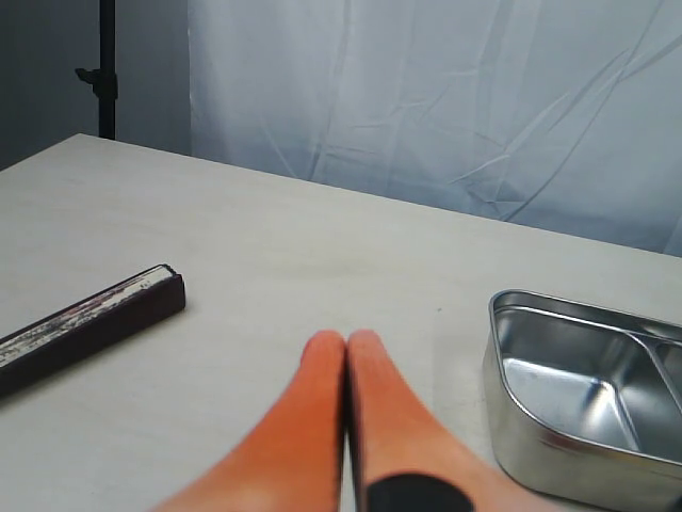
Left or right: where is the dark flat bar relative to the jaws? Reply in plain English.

left

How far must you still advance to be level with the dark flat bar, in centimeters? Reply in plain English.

Approximately 22.0 cm.

